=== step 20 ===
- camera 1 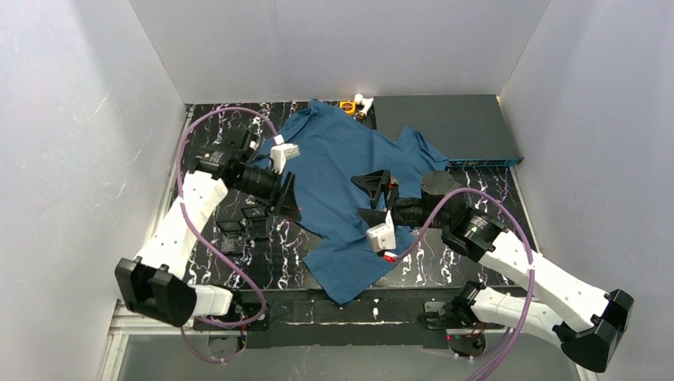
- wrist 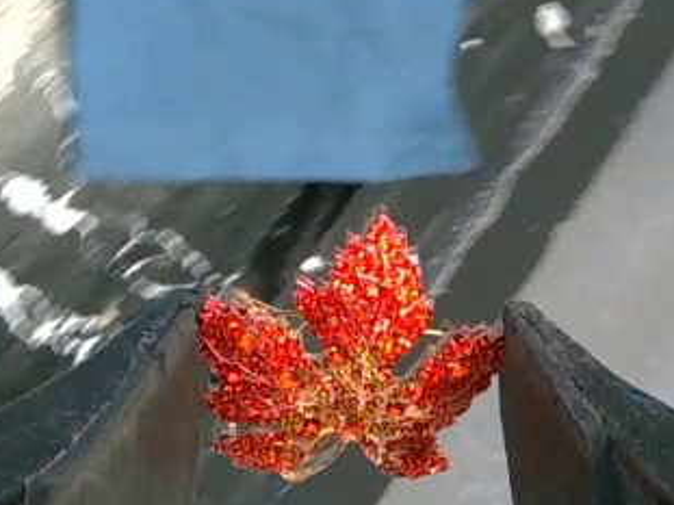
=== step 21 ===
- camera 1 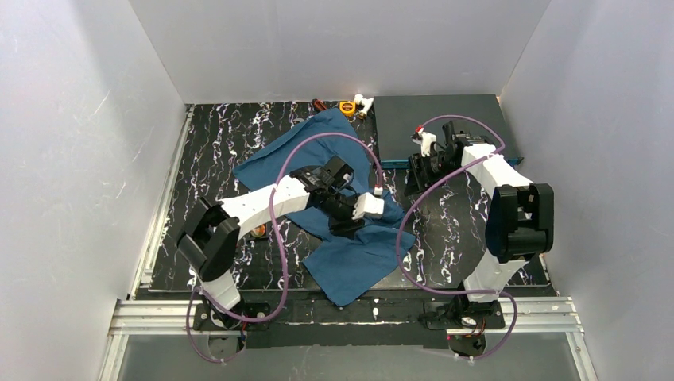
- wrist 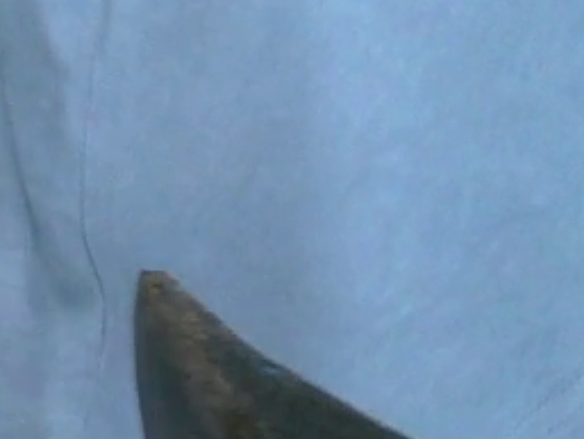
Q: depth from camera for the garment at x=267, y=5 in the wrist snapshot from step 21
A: about 0.222 m
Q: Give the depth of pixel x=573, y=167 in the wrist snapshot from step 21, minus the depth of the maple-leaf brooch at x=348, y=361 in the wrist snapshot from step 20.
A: 0.121 m
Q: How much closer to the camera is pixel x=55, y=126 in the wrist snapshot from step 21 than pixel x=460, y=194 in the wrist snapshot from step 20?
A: 0.231 m
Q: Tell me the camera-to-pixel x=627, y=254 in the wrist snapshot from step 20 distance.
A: about 0.526 m
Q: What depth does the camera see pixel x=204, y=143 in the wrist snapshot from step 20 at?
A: about 0.351 m
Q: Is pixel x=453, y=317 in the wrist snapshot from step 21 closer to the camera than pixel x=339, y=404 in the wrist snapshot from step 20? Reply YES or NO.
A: NO
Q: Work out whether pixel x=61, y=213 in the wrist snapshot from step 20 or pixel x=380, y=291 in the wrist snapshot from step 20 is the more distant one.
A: pixel x=61, y=213 in the wrist snapshot from step 20
